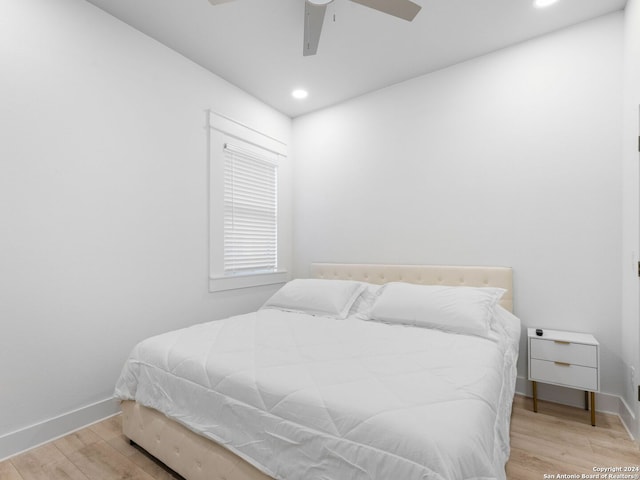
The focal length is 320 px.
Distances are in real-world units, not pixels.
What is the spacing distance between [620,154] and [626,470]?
1.96 metres

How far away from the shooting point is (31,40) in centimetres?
194

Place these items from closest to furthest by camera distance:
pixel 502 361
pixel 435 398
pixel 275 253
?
pixel 435 398
pixel 502 361
pixel 275 253

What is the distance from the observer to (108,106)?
7.49 feet

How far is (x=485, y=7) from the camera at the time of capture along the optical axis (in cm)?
223

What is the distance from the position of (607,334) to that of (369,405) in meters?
2.19

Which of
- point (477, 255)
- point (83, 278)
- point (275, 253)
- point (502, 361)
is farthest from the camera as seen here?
point (275, 253)

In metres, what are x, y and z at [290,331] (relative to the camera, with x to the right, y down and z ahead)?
(-0.20, 0.61, 2.15)

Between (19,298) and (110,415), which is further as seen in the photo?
(110,415)

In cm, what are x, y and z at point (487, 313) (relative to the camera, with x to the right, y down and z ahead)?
(111, 49, 215)

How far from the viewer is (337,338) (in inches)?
78.7

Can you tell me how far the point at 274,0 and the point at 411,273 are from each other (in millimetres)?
2400

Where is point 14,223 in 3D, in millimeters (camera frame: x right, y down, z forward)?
(-1758, -95, 1859)

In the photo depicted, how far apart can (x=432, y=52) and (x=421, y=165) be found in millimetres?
946

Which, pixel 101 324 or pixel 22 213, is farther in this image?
pixel 101 324

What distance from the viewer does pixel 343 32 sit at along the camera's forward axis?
2.48 meters

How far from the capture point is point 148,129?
2.53 m

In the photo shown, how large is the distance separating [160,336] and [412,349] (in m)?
1.49

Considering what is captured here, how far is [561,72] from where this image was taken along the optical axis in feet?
8.10

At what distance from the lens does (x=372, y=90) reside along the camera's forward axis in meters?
3.38

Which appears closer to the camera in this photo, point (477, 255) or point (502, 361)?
point (502, 361)

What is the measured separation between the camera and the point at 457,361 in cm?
158

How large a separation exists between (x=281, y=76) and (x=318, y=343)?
251 cm
